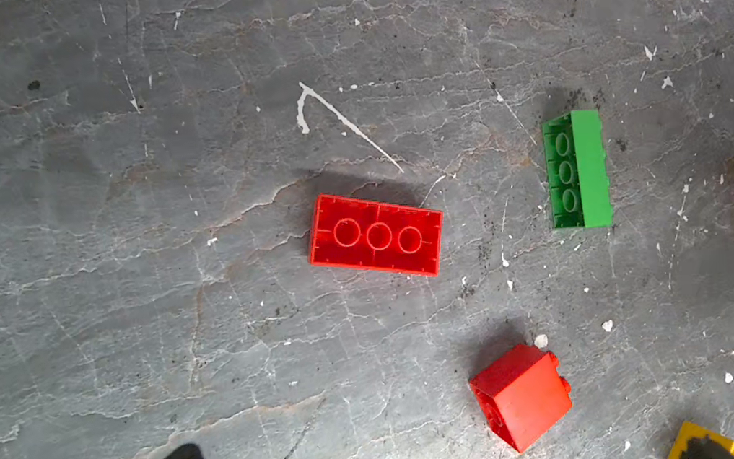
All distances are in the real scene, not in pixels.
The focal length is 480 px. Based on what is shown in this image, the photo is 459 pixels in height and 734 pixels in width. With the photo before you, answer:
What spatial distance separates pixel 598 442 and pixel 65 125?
327mm

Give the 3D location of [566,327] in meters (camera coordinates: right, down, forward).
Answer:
(0.124, 0.057, 0.287)

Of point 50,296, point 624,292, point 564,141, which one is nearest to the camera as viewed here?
point 50,296

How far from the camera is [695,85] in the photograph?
1.042 ft

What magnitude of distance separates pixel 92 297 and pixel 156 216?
41 millimetres

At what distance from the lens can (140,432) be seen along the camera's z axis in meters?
0.24

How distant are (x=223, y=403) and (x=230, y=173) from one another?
10.2cm

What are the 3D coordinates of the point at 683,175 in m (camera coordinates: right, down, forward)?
(0.226, -0.036, 0.312)

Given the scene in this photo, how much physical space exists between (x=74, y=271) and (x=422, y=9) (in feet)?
0.69

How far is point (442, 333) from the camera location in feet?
0.89

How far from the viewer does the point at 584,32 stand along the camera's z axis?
11.73 inches

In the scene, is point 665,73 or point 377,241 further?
point 665,73

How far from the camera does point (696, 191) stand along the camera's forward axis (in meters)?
0.31

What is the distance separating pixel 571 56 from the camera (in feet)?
0.97

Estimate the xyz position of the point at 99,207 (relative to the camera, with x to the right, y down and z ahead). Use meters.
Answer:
(-0.116, -0.010, 0.239)

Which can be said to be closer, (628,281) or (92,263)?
(92,263)

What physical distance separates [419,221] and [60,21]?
0.601 feet

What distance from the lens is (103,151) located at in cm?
24.0

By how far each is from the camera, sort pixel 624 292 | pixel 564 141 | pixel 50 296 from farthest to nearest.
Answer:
pixel 624 292 > pixel 564 141 > pixel 50 296

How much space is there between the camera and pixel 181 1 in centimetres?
24.8

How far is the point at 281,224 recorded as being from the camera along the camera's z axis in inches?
10.01

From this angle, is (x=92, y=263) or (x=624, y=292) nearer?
(x=92, y=263)

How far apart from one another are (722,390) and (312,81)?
336 millimetres
